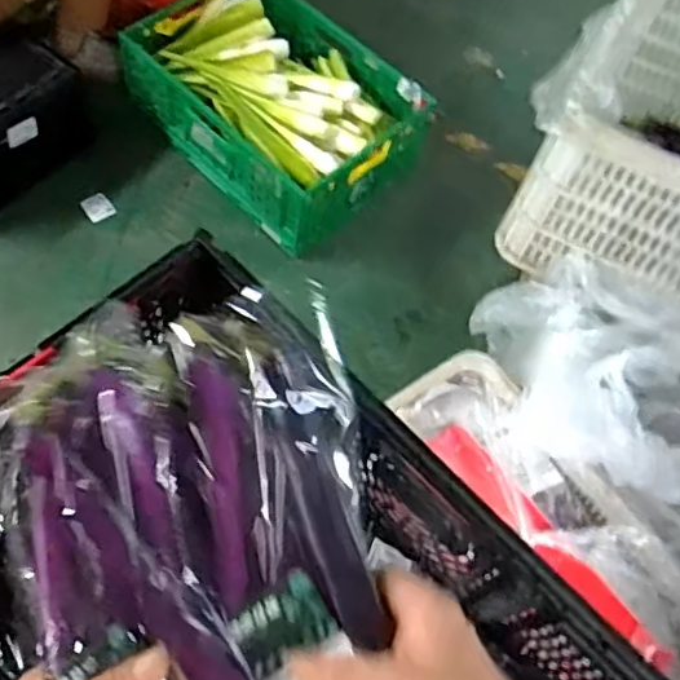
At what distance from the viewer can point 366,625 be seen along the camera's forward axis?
382 millimetres

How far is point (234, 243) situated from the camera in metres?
1.817

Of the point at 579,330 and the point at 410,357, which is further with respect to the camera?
the point at 410,357

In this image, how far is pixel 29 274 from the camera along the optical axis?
169.5 cm

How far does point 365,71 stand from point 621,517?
1.189 meters

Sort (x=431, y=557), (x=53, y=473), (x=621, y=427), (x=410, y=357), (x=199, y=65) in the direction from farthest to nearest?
(x=199, y=65)
(x=410, y=357)
(x=621, y=427)
(x=431, y=557)
(x=53, y=473)

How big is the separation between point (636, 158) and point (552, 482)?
0.500m

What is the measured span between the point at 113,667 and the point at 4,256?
150.4 centimetres

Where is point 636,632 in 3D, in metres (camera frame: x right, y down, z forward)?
(0.413, 0.415, 1.091)

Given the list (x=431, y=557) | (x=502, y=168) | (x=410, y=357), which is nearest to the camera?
(x=431, y=557)

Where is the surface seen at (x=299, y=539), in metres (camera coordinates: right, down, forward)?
(-0.023, 0.110, 0.403)

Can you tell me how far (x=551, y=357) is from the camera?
3.902 feet

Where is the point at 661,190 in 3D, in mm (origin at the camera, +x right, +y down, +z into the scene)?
(456, -213, 1140)

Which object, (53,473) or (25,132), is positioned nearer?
(53,473)

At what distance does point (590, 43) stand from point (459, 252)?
79.6cm

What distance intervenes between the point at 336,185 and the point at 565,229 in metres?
0.542

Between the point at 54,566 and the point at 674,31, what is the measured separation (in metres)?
1.368

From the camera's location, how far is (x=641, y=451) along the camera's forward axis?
1.136 m

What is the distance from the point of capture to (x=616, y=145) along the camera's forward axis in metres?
1.108

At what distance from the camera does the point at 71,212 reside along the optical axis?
173.2 cm

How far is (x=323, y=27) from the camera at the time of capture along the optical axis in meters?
1.855

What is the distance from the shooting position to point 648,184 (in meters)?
1.135

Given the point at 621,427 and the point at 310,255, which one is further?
the point at 310,255
